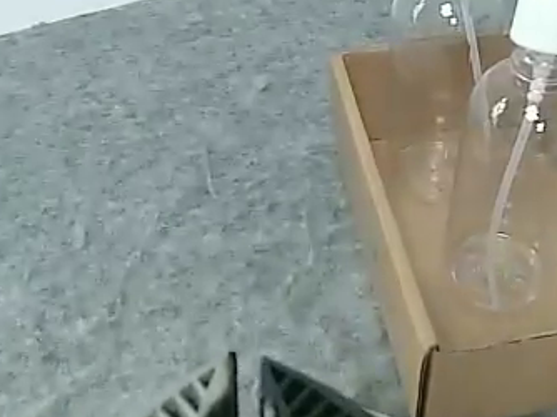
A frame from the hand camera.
(1) How far is pixel [265, 10] from where the picture was taken?
A: 108.0 cm B: 37.8 cm C: 53.6 cm D: 76.1 cm
Solution: B
(2) Which is nearer to the camera, would you say: pixel [381, 187] or pixel [25, 307]?
A: pixel [381, 187] B: pixel [25, 307]
Solution: A
(3) Estimate the real-world distance between pixel [302, 364] and pixel [37, 361].
A: 9.0 cm B: 5.4 cm C: 15.0 cm
Solution: A
(4) how far away is pixel [302, 364] from the camera in this shot
A: 24.4 cm B: 11.2 cm C: 5.2 cm D: 2.4 cm
Solution: A
